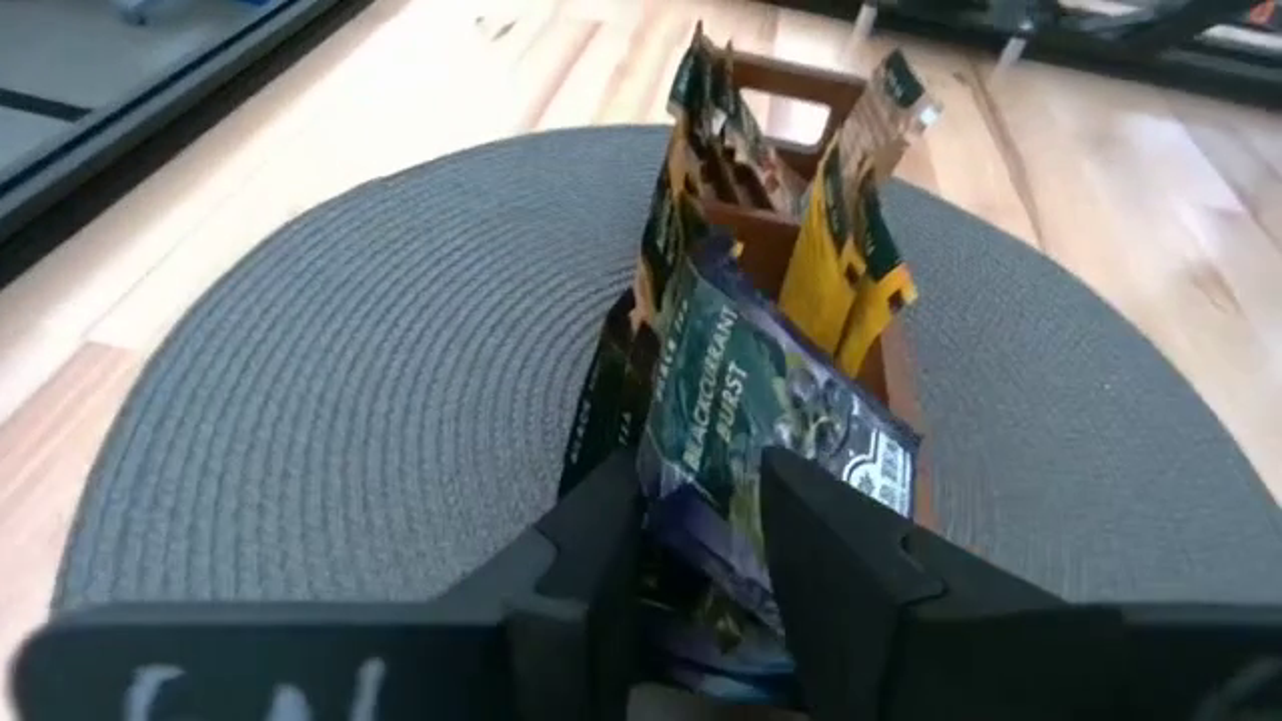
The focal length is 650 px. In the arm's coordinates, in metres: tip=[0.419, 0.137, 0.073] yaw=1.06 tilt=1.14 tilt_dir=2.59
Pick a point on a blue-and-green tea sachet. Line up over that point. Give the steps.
Blue-and-green tea sachet: at (772, 409)
Spot straight below the gripper: (706, 479)
Gap right in the image ≈ 0.009 m
Gap up in the image ≈ 0.004 m
Image right, in the arm's axes = (cos(yaw), sin(yaw)) = (cos(1.06), sin(1.06)) = (0.489, 0.872)
Image up, in the arm's axes = (-sin(yaw), cos(yaw)) = (-0.872, 0.489)
Move = gap right · image right + gap up · image up = 0.009 · (0.489, 0.872) + 0.004 · (-0.872, 0.489) = (0.001, 0.010) m
Target = tip + move = (0.419, 0.137) + (0.001, 0.010) = (0.420, 0.147) m
Distance to move = √(0.001² + 0.010²) = 0.010 m
Already lined up (within 0.02 m)? 0.010 < 0.02, so yes
